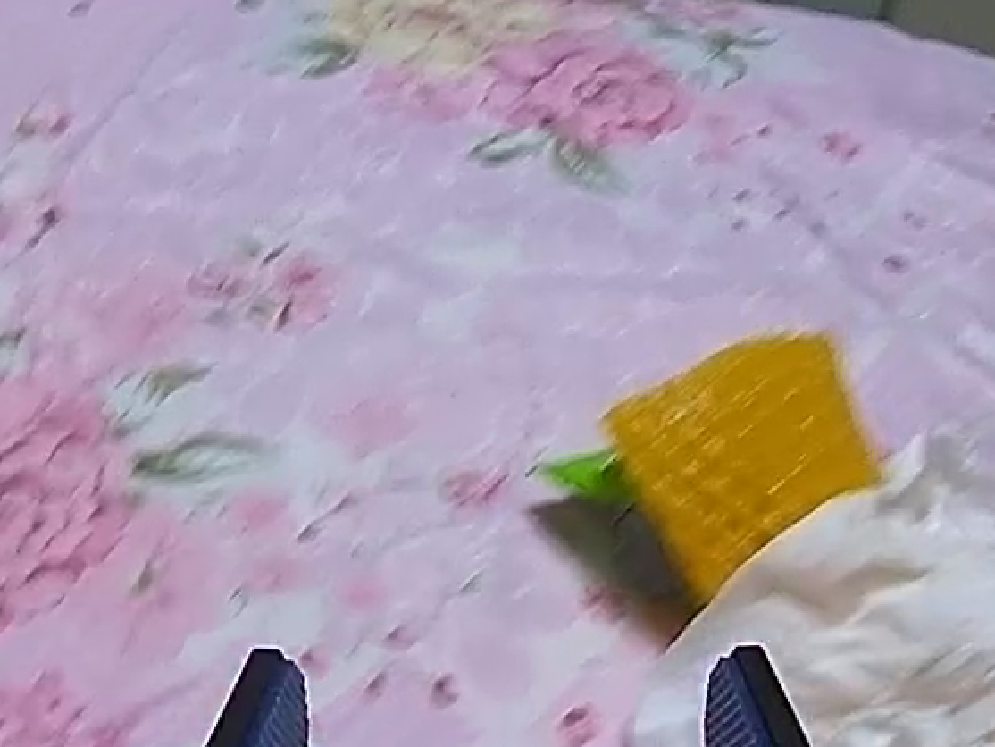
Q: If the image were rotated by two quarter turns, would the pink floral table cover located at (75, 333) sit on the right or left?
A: right
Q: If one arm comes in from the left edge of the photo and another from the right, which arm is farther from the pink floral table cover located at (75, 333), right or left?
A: right
